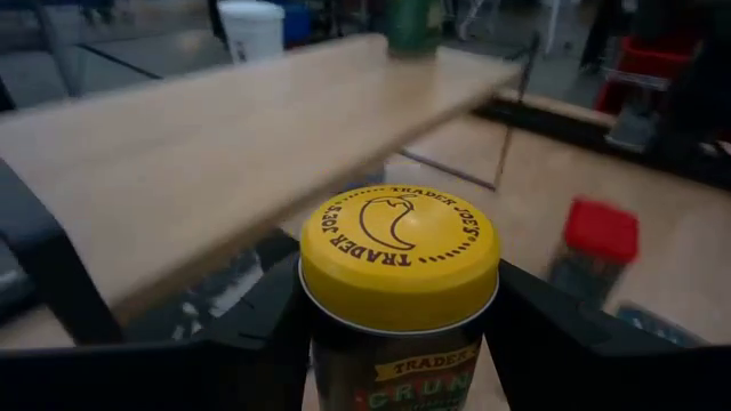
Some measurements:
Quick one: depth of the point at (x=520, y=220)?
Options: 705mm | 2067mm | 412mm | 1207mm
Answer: 412mm
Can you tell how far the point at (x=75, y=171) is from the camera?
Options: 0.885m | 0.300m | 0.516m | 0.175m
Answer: 0.175m
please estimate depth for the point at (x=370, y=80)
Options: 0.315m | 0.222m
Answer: 0.315m
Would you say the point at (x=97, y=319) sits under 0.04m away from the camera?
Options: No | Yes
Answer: No
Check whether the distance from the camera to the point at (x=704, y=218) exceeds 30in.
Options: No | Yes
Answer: No
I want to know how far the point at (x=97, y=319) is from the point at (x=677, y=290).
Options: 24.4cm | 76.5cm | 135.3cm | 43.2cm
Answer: 43.2cm
